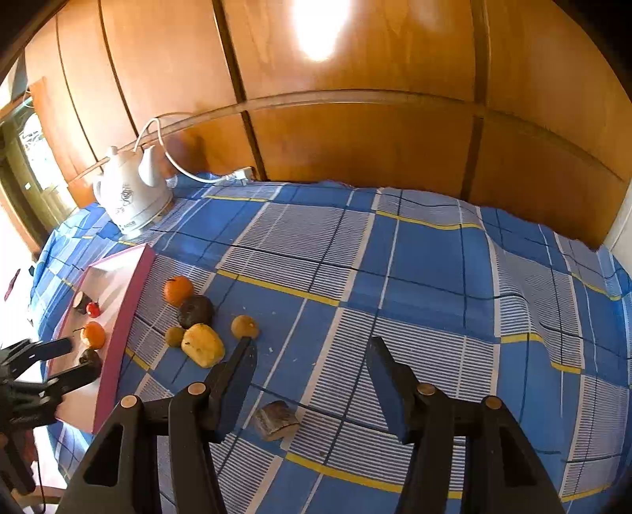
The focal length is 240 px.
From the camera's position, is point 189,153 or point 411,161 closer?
point 411,161

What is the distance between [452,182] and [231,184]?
1.394 ft

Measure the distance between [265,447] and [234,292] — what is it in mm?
179

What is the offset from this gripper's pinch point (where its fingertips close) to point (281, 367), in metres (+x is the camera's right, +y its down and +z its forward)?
(-0.029, 0.049, 0.088)

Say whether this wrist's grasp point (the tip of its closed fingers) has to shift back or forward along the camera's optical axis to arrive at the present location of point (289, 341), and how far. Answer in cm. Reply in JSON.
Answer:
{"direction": "forward", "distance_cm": 10.4}

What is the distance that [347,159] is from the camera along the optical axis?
0.378m

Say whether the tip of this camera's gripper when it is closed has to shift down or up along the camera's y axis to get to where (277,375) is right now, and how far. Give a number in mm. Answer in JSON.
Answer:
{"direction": "down", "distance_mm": 56}

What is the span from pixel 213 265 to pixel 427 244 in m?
0.288

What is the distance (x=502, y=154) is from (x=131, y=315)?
59.8 cm

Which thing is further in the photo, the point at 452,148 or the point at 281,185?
the point at 281,185

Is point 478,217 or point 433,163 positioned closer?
point 478,217

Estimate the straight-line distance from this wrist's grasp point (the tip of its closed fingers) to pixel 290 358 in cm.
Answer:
10.4

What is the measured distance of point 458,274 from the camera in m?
0.248

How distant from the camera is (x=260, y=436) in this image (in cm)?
17.5

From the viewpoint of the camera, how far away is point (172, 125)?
41.8 cm

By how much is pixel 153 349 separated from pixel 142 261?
14.8cm

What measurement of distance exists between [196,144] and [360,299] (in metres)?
0.487

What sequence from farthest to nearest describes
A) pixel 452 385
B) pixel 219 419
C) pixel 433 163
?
pixel 433 163 > pixel 452 385 > pixel 219 419

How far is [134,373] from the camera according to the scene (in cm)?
21.8

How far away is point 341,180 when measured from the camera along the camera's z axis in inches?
16.39

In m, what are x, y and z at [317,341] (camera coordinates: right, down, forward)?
(0.007, 0.063, 0.229)

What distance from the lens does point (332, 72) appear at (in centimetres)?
26.5

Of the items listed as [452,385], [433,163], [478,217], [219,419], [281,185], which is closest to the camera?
[219,419]

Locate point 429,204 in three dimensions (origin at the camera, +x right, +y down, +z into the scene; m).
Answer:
(0.184, -0.111, 0.333)

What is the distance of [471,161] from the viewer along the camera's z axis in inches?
11.42

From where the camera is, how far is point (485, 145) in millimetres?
258

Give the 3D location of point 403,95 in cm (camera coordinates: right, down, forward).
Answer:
(13.4, -26.0, 25.9)
